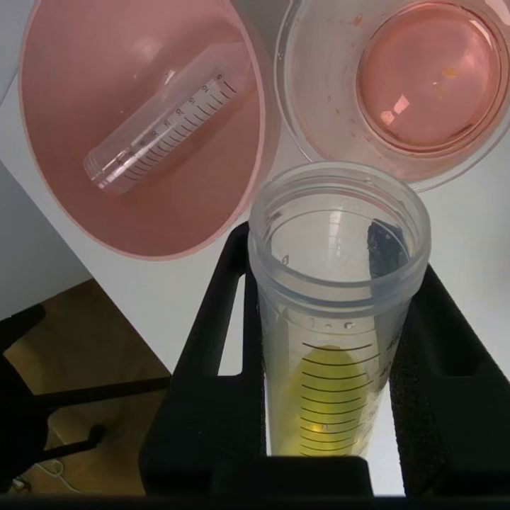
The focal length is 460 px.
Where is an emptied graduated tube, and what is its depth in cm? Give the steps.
Location: (163, 116)
Edge pixels: (152, 96), (187, 137)
Apparent size = √((187 - 152)² + (137 - 96)²) = 54 px
Real size ≈ 2.9 cm
Distance from the camera = focal length × real size / apparent size = 460 × 2.9 / 54 = 24.7 cm
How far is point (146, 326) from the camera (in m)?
0.377
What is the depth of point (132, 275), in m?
0.367
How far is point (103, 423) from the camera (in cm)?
170.3
